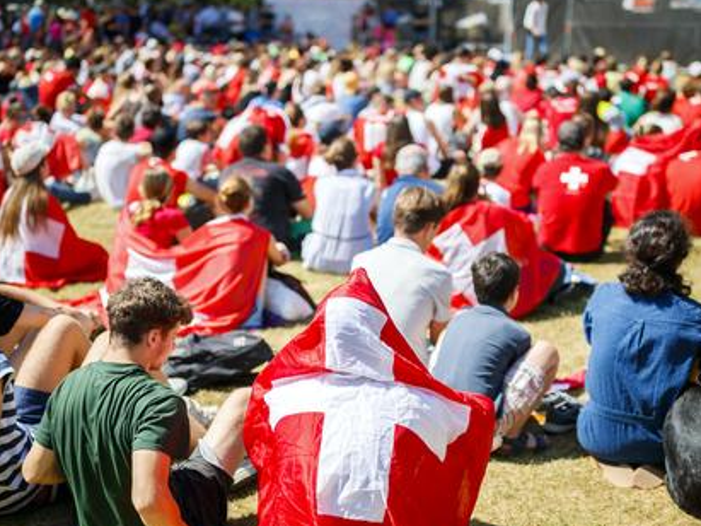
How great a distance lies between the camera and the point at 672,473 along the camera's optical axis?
4181mm

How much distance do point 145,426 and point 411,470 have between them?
95 centimetres

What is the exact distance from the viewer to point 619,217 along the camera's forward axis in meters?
9.60

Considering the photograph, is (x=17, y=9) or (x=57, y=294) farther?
(x=17, y=9)

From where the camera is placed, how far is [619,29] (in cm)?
2108

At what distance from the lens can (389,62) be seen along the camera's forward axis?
16275mm

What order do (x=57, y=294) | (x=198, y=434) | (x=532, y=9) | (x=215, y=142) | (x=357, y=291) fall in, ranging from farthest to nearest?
(x=532, y=9)
(x=215, y=142)
(x=57, y=294)
(x=198, y=434)
(x=357, y=291)

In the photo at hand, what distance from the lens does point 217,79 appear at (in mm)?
16411

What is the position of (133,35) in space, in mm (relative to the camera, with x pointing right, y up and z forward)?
(-7422, 7803, 31400)

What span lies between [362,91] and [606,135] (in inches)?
163

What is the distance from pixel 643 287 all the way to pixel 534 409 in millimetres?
917

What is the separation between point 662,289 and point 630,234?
0.30 meters

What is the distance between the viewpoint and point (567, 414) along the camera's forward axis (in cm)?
516

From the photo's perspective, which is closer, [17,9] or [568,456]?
[568,456]

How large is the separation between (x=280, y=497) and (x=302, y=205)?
5.75 metres

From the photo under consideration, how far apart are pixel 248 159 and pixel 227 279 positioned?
2.14 meters

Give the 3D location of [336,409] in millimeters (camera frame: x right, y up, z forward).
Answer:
(-45, -485, 3056)

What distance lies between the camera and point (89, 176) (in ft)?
40.3

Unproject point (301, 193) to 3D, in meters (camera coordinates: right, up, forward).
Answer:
(-0.47, 0.66, 8.70)

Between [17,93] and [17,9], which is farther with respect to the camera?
[17,9]

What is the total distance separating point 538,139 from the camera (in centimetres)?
976

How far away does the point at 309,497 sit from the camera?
304 centimetres

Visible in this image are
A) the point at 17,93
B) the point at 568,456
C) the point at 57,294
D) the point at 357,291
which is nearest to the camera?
the point at 357,291
